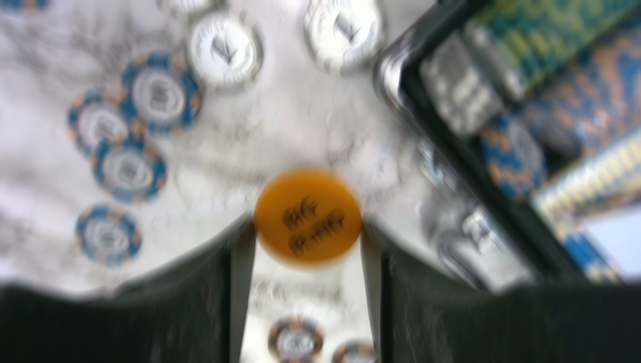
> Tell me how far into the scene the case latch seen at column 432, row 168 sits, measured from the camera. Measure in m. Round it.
0.15 m.
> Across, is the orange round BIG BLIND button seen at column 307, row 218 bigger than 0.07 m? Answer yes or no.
No.
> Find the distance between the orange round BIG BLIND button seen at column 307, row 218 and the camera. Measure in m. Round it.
0.15 m.
